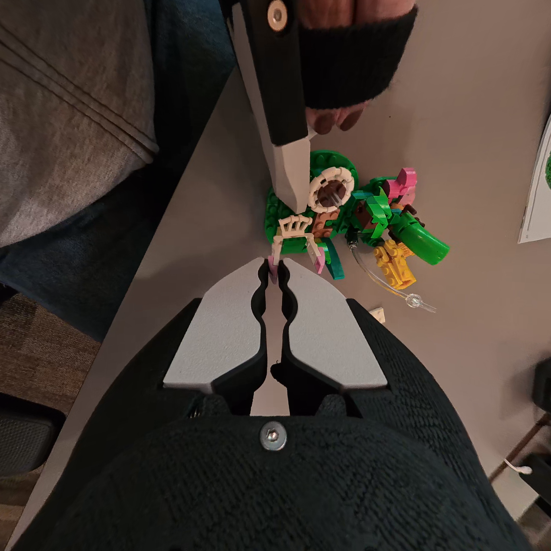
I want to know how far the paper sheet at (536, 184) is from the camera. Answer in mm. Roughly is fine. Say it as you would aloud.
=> Two hundred twenty-four millimetres
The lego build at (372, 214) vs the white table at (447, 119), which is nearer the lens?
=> The lego build
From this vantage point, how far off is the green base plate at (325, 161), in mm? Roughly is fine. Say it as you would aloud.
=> One hundred forty millimetres
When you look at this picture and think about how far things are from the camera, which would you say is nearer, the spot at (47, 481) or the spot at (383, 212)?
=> The spot at (383, 212)
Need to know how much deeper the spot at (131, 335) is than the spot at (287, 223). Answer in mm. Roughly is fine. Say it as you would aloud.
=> Twenty-nine millimetres
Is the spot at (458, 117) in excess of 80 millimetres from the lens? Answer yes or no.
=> Yes
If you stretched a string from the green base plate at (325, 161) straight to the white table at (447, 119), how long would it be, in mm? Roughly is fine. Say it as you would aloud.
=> One hundred thirty-three millimetres
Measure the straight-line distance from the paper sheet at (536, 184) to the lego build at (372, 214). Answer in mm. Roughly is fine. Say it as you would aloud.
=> Two hundred seventeen millimetres
